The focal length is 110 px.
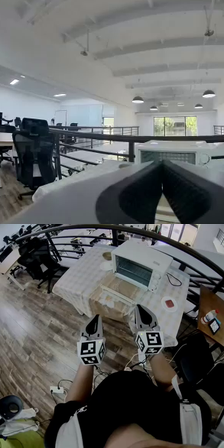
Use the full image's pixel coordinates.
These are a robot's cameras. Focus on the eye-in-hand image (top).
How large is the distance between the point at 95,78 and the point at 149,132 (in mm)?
3921

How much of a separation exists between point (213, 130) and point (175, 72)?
374.4 centimetres

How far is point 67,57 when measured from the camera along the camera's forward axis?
3.884 m

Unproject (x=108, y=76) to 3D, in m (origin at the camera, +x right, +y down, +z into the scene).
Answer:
(-0.195, -1.656, 5.405)

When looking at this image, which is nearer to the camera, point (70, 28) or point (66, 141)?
point (70, 28)

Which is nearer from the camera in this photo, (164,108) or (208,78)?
(208,78)

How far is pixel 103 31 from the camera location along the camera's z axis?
299.6 centimetres

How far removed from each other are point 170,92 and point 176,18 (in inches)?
161.84

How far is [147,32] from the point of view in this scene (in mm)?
2748

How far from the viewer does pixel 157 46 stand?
3126 millimetres

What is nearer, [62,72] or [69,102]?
[62,72]

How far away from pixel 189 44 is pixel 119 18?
217.2 cm

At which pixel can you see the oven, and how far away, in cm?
[170,154], 54.1 cm

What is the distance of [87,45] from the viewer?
3083 mm

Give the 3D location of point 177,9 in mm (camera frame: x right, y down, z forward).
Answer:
(1160, -2172, 1595)

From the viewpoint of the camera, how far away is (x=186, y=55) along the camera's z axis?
314.4 centimetres

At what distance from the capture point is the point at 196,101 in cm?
499.2

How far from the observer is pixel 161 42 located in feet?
9.807
